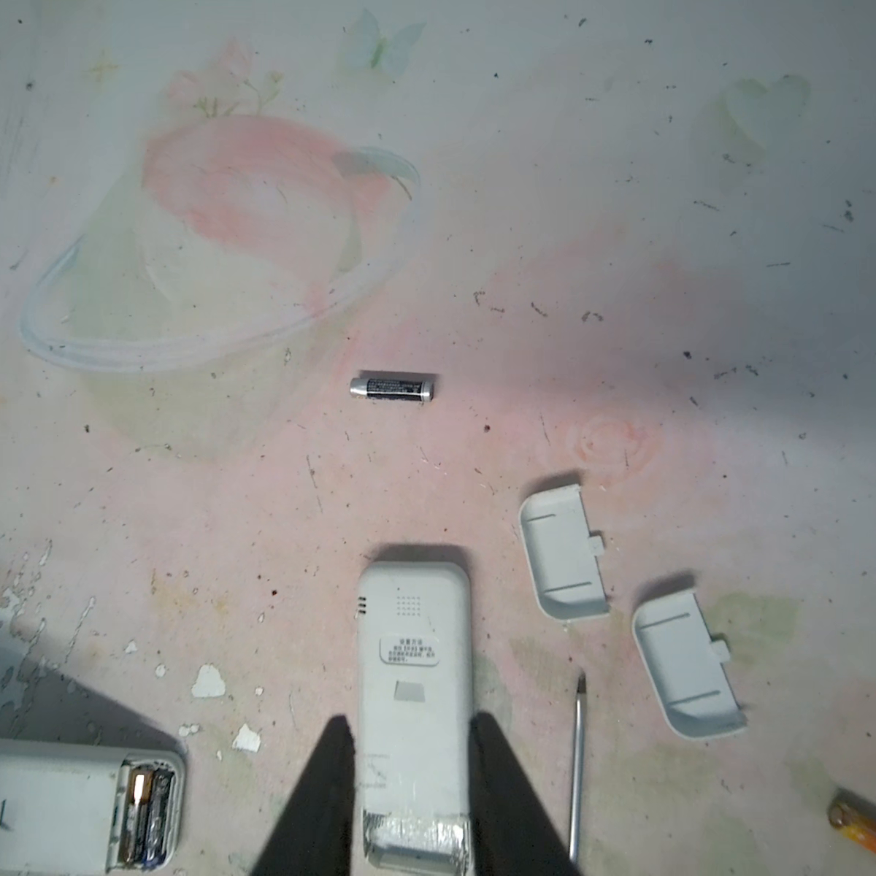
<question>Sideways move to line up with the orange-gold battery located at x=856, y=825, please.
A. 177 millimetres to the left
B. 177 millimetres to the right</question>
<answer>B. 177 millimetres to the right</answer>
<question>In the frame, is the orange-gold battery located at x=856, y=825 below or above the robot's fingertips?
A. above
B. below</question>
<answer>B. below</answer>
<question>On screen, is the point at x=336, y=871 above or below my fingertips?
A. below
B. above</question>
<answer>A. below</answer>
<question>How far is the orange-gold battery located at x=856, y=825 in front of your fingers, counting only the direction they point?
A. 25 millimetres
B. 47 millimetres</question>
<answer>B. 47 millimetres</answer>
